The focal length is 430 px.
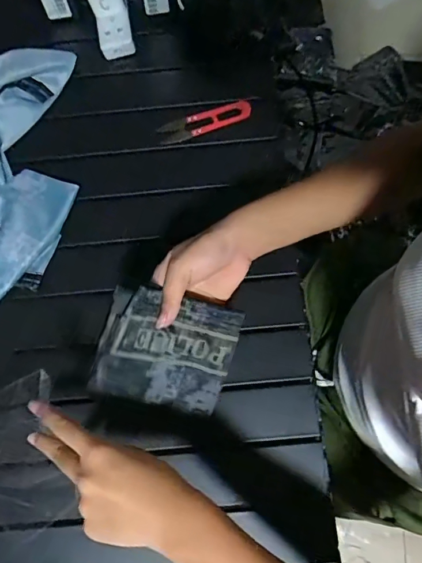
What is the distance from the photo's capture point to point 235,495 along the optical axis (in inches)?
16.99

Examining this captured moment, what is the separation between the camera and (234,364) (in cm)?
45.8

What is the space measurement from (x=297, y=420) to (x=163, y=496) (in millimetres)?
180

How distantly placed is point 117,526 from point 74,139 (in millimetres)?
433

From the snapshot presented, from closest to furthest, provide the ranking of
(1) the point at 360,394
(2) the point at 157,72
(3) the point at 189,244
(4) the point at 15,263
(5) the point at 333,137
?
(3) the point at 189,244 < (1) the point at 360,394 < (4) the point at 15,263 < (2) the point at 157,72 < (5) the point at 333,137

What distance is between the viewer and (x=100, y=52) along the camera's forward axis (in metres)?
0.553

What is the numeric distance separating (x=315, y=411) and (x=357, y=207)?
0.698 feet

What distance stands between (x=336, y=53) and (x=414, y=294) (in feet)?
3.131

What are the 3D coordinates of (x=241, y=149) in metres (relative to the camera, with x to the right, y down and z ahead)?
(0.037, -0.163, 0.527)

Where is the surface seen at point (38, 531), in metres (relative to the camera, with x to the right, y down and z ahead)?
(-0.174, 0.252, 0.429)

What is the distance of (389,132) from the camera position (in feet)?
2.983

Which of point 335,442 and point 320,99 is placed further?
point 320,99

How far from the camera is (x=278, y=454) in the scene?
439 millimetres

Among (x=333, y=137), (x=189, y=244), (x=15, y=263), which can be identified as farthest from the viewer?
(x=333, y=137)

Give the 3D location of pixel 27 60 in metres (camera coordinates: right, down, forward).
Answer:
(-0.230, -0.278, 0.535)

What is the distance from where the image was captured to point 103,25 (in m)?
0.546

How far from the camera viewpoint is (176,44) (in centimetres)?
59.9

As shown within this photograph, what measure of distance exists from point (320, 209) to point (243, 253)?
8.0 centimetres

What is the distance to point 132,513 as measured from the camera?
31.1 cm

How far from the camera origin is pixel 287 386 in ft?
1.485

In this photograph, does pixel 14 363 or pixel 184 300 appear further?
pixel 14 363

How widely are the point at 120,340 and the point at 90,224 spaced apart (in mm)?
253
